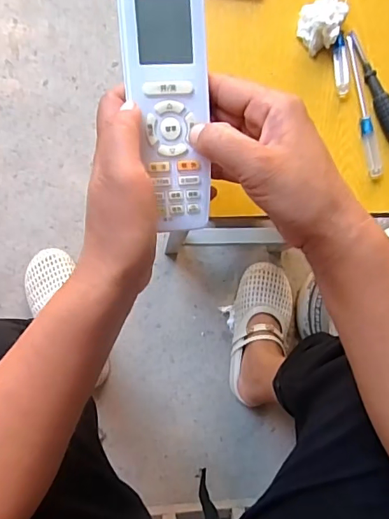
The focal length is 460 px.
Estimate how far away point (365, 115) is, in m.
0.402
